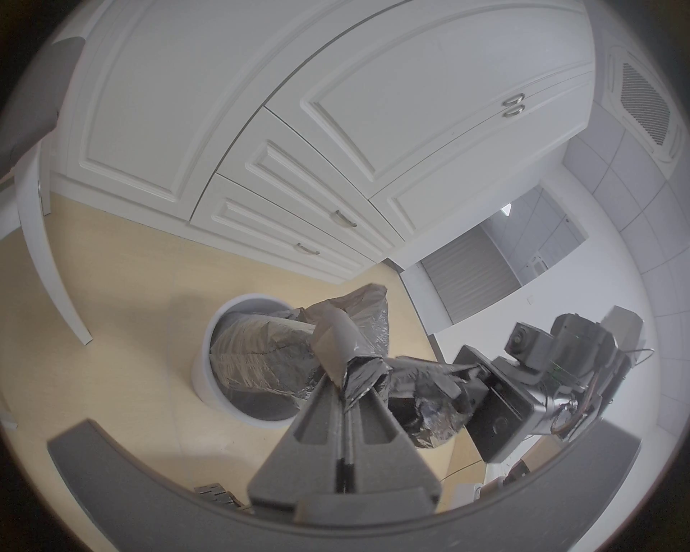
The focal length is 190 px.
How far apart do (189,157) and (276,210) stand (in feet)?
0.872

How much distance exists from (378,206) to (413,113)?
31.4cm

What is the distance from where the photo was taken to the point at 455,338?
1943 mm

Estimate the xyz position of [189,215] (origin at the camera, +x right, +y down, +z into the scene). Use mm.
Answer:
(-424, -167, 404)

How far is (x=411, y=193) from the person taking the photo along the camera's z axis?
1.970 ft

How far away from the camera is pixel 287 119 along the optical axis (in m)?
0.304

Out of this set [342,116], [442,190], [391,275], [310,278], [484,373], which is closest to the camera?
[484,373]

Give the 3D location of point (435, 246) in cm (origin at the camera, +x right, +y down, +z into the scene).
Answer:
(122.0, -40.4, 234.1)

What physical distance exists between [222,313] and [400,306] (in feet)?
5.952

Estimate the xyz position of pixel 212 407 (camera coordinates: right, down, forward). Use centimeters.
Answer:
(-29.8, 29.5, 30.9)

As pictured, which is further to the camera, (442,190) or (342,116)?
(442,190)

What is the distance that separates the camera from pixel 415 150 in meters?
0.449

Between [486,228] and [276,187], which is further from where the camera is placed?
[486,228]

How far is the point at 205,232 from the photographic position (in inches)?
18.73

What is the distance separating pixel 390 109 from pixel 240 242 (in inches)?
22.63

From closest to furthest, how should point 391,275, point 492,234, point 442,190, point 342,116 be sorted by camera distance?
point 342,116
point 442,190
point 391,275
point 492,234

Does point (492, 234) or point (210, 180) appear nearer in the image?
point (210, 180)

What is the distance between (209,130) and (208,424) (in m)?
0.627

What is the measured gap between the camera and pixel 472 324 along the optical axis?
1.866 meters

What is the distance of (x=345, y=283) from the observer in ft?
3.823

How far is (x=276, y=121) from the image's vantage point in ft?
0.981

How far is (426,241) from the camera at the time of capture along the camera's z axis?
2157 mm

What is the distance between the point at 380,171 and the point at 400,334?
133.1 cm
